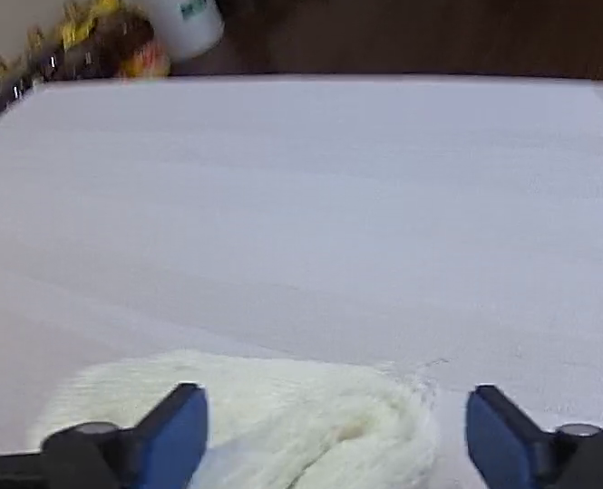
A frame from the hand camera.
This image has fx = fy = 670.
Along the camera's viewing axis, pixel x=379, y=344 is 21.6 cm out.
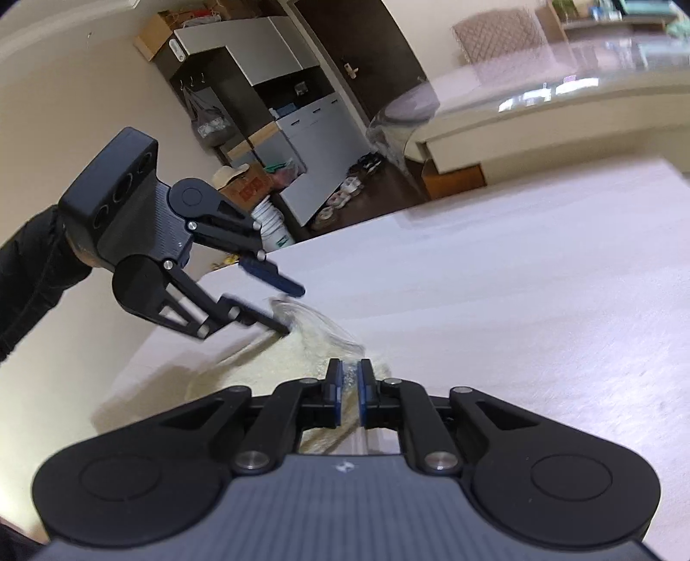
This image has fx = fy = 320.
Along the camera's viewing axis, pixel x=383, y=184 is 246.5 cm out.
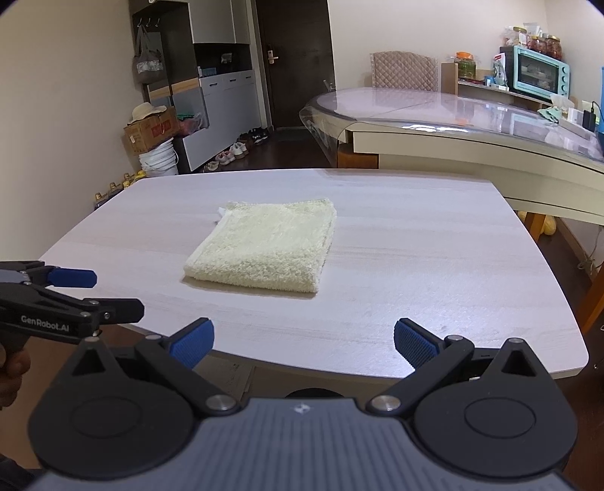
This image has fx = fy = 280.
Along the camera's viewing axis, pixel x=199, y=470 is 3.8 cm out.
